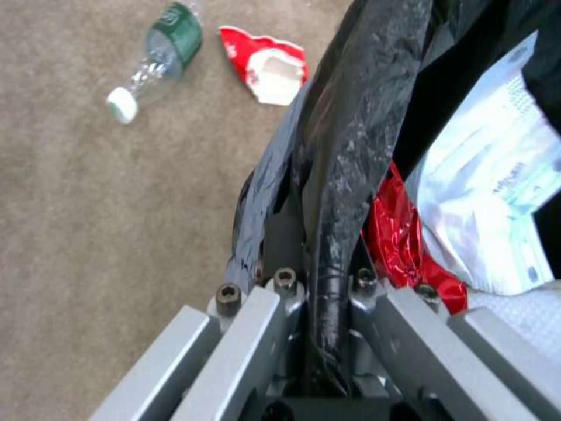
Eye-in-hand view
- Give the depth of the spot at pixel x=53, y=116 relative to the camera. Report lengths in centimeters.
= 34.9
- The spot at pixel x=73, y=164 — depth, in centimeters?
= 34.7
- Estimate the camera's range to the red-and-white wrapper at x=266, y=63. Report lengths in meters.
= 0.478
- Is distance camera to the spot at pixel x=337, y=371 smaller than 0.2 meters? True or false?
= True.
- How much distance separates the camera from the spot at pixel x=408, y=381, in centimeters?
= 7.5
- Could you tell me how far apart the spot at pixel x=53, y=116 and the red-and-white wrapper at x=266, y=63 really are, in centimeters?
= 30.3
